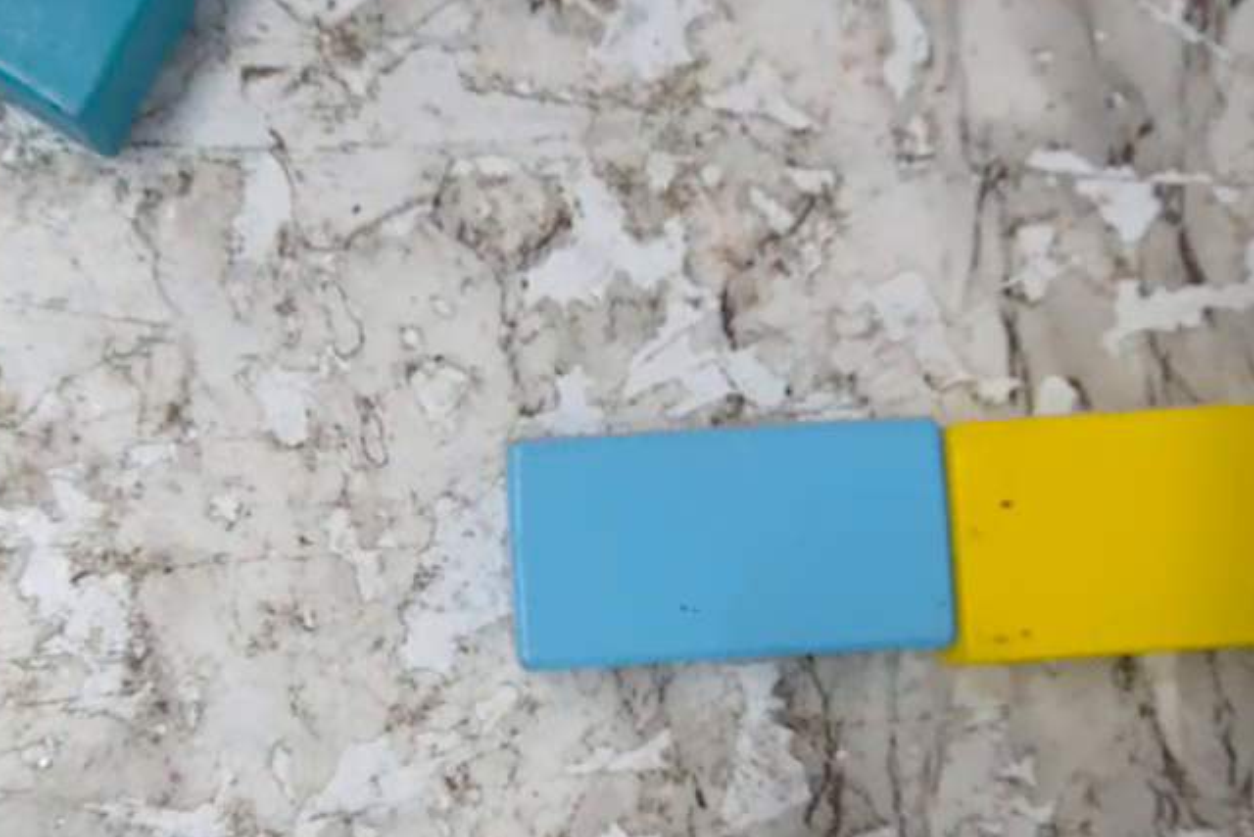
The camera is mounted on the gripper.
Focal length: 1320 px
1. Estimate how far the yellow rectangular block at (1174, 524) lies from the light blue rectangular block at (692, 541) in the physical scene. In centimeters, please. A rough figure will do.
6 cm.
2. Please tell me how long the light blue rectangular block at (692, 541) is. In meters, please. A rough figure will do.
0.06 m.
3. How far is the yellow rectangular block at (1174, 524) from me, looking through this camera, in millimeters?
174 mm.
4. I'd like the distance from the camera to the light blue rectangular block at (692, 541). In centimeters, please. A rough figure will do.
17 cm.
